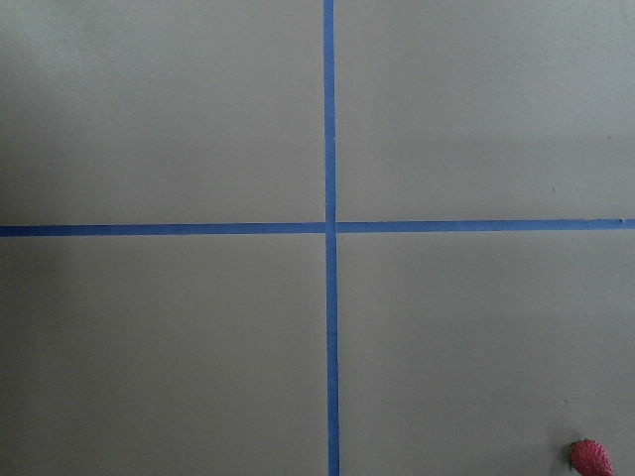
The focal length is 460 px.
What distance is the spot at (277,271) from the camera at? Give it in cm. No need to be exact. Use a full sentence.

The depth of the spot at (277,271) is 42 cm.

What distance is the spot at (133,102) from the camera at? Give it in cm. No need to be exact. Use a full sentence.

The depth of the spot at (133,102) is 44 cm.

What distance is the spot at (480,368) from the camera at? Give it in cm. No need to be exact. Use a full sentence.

The depth of the spot at (480,368) is 41 cm.

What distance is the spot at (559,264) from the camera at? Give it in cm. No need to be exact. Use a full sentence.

The depth of the spot at (559,264) is 42 cm.

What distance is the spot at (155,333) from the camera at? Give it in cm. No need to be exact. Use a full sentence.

The depth of the spot at (155,333) is 42 cm.

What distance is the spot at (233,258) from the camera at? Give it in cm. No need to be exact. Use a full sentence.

The depth of the spot at (233,258) is 43 cm.

